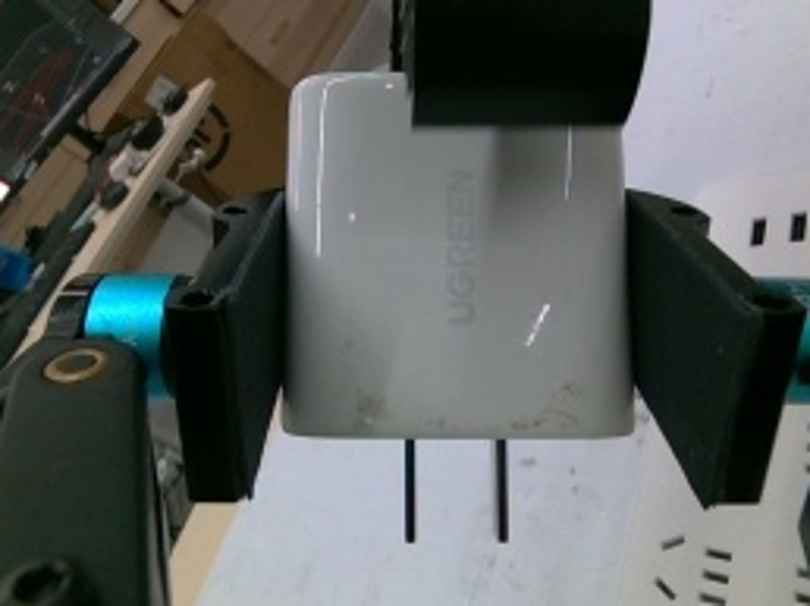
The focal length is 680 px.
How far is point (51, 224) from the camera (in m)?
1.691
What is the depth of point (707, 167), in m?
0.328
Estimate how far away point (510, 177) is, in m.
0.086
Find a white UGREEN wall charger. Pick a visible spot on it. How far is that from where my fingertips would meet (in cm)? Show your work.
Where the fingertips would meet: at (450, 280), depth ~ 11.4 cm
White UGREEN wall charger: at (453, 224), depth ~ 8.4 cm
Ahead = object depth - fingertip depth = 8.4 - 11.4 = -3.0 cm
Right of the fingertips ~ -0.2 cm
Down from the fingertips ~ -0.9 cm
Straight-line distance = sqrt(ahead**2 + right**2 + down**2) = sqrt((-3.0)**2 + (-0.2)**2 + (-0.9)**2) = 3.1 cm
